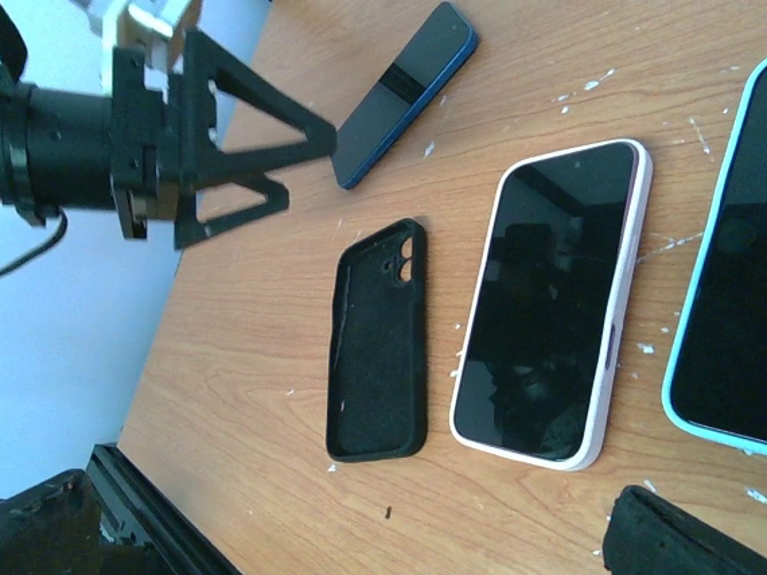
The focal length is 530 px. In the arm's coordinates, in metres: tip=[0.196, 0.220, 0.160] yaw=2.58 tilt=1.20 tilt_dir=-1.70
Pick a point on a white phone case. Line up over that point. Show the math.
White phone case: pixel (598, 410)
Spot straight below the gripper: (677, 557)
Gap right in the image ≈ -0.009 m
Gap up in the image ≈ 0.054 m
Image right, in the arm's axes = (cos(yaw), sin(yaw)) = (cos(2.58), sin(2.58)) = (-0.846, 0.533)
Image up, in the arm's axes = (-sin(yaw), cos(yaw)) = (-0.533, -0.846)
Move = gap right × image right + gap up × image up = -0.009 × (-0.846, 0.533) + 0.054 × (-0.533, -0.846) = (-0.021, -0.050) m
Target = tip + move = (0.196, 0.220) + (-0.021, -0.050) = (0.175, 0.170) m
Length of the move = √((-0.021)² + (-0.050)²) = 0.054 m
Lined up before the move (within 0.02 m)? 0.054 ≥ 0.02, so no
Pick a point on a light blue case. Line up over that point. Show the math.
Light blue case: pixel (720, 436)
Spot straight below the gripper: (677, 557)
Gap right in the image ≈ 0.028 m
Gap up in the image ≈ 0.034 m
Image right, in the arm's axes = (cos(yaw), sin(yaw)) = (cos(2.58), sin(2.58)) = (-0.846, 0.533)
Image up, in the arm's axes = (-sin(yaw), cos(yaw)) = (-0.533, -0.846)
Move = gap right × image right + gap up × image up = 0.028 × (-0.846, 0.533) + 0.034 × (-0.533, -0.846) = (-0.042, -0.014) m
Target = tip + move = (0.196, 0.220) + (-0.042, -0.014) = (0.154, 0.206) m
Length of the move = √((-0.042)² + (-0.014)²) = 0.044 m
Lined up before the move (within 0.02 m)? 0.044 ≥ 0.02, so no
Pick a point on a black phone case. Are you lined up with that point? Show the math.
Black phone case: pixel (377, 376)
Spot straight below the gripper: (677, 557)
Gap right in the image ≈ -0.138 m
Gap up in the image ≈ 0.113 m
Image right, in the arm's axes = (cos(yaw), sin(yaw)) = (cos(2.58), sin(2.58)) = (-0.846, 0.533)
Image up, in the arm's axes = (-sin(yaw), cos(yaw)) = (-0.533, -0.846)
Move = gap right × image right + gap up × image up = -0.138 × (-0.846, 0.533) + 0.113 × (-0.533, -0.846) = (0.057, -0.169) m
Target = tip + move = (0.196, 0.220) + (0.057, -0.169) = (0.253, 0.051) m
Length of the move = √(0.057² + (-0.169)²) = 0.178 m
Lined up (within 0.02 m)? 0.178 ≥ 0.02, so no
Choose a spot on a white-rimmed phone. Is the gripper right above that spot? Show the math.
White-rimmed phone: pixel (532, 391)
Spot straight below the gripper: (677, 557)
Gap right in the image ≈ -0.036 m
Gap up in the image ≈ 0.070 m
Image right, in the arm's axes = (cos(yaw), sin(yaw)) = (cos(2.58), sin(2.58)) = (-0.846, 0.533)
Image up, in the arm's axes = (-sin(yaw), cos(yaw)) = (-0.533, -0.846)
Move = gap right × image right + gap up × image up = -0.036 × (-0.846, 0.533) + 0.070 × (-0.533, -0.846) = (-0.007, -0.078) m
Target = tip + move = (0.196, 0.220) + (-0.007, -0.078) = (0.189, 0.142) m
Length of the move = √((-0.007)² + (-0.078)²) = 0.078 m
Lined up (within 0.02 m)? 0.078 ≥ 0.02, so no
